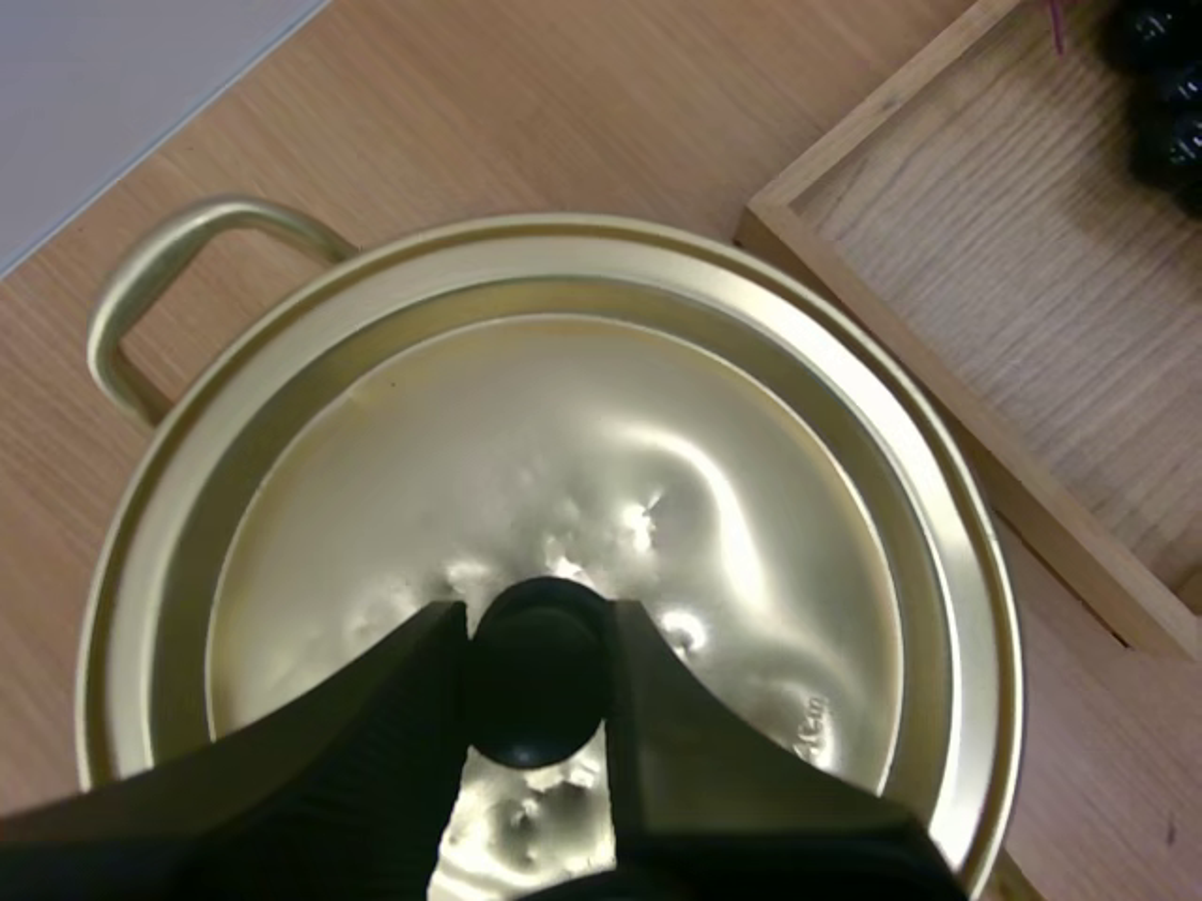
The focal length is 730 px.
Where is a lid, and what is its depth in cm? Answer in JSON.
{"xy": [611, 404], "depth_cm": 14.1}
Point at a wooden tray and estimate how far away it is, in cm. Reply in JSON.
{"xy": [973, 201], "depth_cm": 20.5}
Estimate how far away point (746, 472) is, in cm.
13.8
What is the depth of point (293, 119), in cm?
22.6
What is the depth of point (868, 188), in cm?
20.6
